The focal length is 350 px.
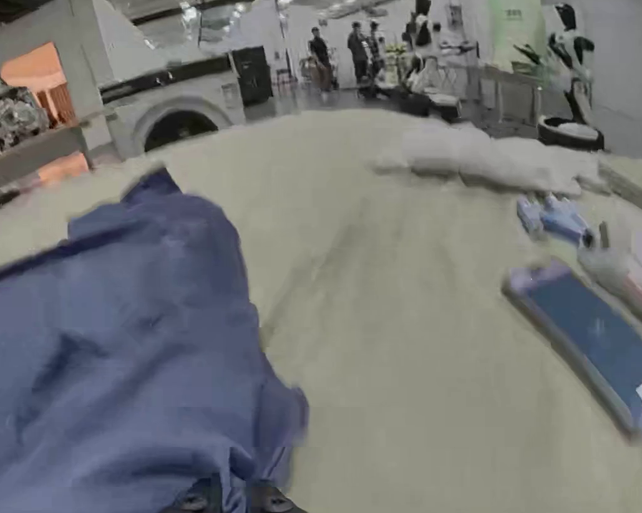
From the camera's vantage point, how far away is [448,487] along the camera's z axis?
5.64 inches

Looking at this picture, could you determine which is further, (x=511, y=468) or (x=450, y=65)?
(x=450, y=65)

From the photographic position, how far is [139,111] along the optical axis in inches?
51.96

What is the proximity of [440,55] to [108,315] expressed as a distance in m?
4.607

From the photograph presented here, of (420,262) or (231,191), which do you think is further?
(231,191)

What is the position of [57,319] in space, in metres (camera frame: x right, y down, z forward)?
(-0.227, 0.047, 0.246)

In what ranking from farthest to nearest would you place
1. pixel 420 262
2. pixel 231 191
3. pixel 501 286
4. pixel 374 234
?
pixel 231 191 → pixel 374 234 → pixel 420 262 → pixel 501 286

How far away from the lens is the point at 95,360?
0.666 ft

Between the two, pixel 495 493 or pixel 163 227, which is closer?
pixel 495 493

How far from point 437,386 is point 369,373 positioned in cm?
4.2

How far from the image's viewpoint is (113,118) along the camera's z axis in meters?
1.270

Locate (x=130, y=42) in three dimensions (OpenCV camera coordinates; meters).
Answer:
(-3.486, -4.666, 5.851)

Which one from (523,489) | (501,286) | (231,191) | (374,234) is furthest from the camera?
(231,191)

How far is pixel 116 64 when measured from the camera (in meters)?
5.191

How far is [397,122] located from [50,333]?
886 millimetres

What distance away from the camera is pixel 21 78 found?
4.252 m

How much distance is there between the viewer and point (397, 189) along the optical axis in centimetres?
44.9

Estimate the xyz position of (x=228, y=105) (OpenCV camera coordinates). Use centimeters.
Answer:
(-36.7, -68.1, 146.0)

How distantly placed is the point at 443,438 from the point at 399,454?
0.027 meters

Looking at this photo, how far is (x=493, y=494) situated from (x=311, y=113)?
1.150 metres

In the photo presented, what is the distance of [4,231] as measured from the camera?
0.562 metres

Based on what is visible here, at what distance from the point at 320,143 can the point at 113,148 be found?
3.736ft

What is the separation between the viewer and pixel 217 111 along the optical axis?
57.36 inches
